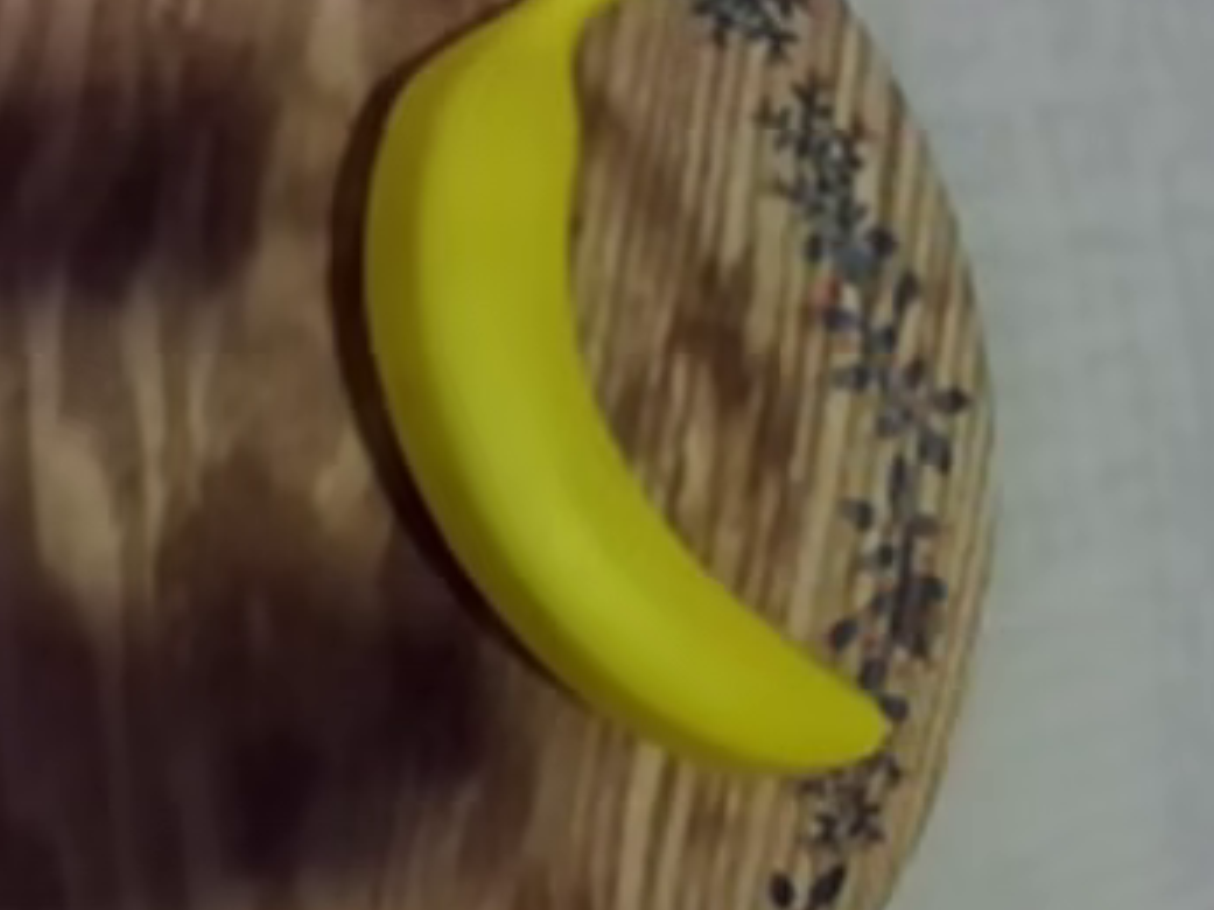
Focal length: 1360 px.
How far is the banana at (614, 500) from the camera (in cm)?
23.5
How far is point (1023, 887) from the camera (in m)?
0.295
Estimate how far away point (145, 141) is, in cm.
21.9
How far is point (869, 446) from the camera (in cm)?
25.8
